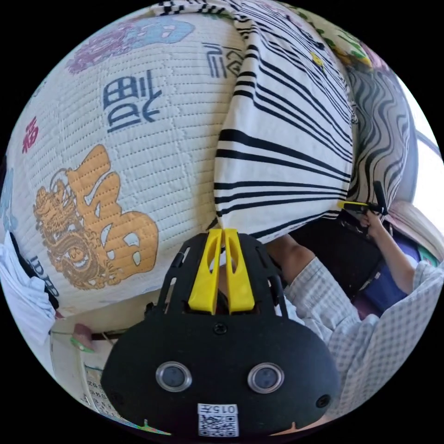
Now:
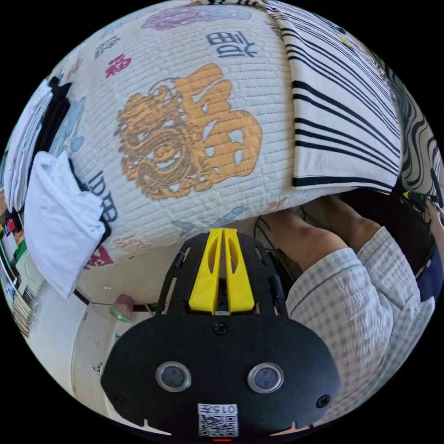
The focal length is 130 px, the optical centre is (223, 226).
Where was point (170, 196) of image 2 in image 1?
[91, 287]
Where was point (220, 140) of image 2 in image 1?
[118, 244]
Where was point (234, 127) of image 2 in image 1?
[128, 230]
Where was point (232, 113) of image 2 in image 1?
[124, 216]
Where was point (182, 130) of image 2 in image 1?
[84, 235]
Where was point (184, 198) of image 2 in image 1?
[102, 289]
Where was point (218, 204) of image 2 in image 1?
[130, 290]
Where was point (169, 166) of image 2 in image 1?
[83, 266]
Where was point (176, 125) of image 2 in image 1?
[78, 229]
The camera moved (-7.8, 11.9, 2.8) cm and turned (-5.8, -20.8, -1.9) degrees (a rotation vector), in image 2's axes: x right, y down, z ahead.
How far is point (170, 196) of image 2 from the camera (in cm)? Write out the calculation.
Match in image 1: (91, 287)
Lens distortion: too large to triangulate
Depth ≈ 17.9 cm
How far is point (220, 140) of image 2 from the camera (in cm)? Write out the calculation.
Match in image 1: (118, 244)
Lens distortion: too large to triangulate
Depth ≈ 15.2 cm
